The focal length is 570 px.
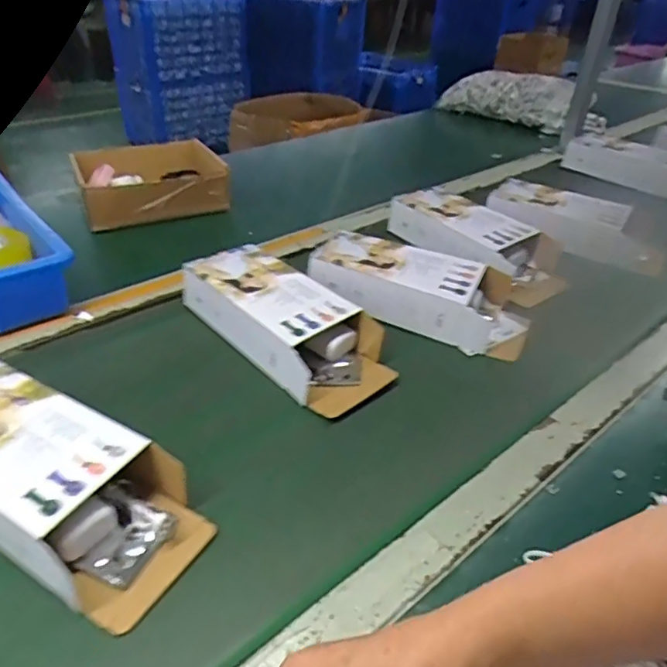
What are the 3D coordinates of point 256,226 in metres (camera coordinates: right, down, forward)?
(-0.267, -0.372, 1.989)

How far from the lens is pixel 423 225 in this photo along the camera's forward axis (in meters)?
0.787

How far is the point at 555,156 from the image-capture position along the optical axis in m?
1.122

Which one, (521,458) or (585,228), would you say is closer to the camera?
(521,458)

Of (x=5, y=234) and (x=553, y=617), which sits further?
(x=5, y=234)

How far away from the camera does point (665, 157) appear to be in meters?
1.033

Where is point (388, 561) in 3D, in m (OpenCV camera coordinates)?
(0.040, 0.165, 0.414)

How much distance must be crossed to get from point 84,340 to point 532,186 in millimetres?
668

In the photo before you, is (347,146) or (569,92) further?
(347,146)

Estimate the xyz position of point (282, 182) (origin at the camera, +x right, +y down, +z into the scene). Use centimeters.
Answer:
(-16.3, -48.6, 184.2)

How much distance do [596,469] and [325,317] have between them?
283 millimetres

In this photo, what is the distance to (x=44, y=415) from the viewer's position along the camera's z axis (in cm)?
45.0

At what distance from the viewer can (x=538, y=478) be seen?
0.484 m

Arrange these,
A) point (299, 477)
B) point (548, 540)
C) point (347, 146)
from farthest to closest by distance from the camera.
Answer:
point (347, 146) → point (299, 477) → point (548, 540)

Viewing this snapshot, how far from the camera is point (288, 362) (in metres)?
0.547

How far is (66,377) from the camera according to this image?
603 mm

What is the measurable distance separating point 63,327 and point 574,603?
1.817 ft

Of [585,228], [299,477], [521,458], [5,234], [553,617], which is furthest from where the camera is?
[585,228]

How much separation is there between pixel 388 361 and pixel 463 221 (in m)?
0.279

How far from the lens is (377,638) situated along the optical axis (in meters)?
0.269

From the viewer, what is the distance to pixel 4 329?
0.591 meters

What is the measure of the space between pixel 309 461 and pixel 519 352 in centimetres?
26.0

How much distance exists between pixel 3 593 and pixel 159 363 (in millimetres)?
246
